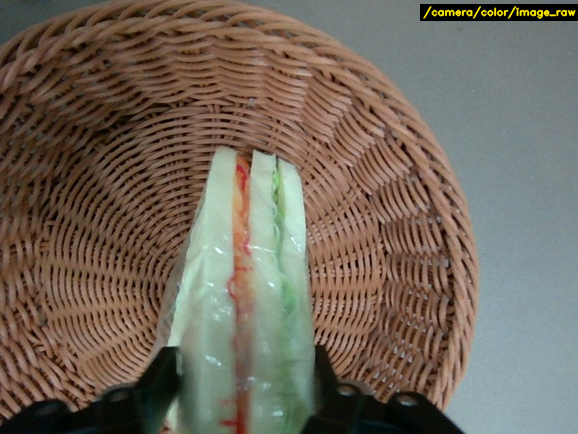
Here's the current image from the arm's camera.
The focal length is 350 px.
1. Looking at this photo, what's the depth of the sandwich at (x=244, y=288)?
roughly 0.146m
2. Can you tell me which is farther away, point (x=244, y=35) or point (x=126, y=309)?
point (x=126, y=309)
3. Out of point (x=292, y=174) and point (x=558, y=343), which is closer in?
point (x=292, y=174)
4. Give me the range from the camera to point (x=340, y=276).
roughly 0.218m
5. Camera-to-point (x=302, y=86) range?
roughly 0.178m
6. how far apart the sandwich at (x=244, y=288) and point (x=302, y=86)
roughly 0.105m
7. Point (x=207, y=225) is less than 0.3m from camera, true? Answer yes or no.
yes
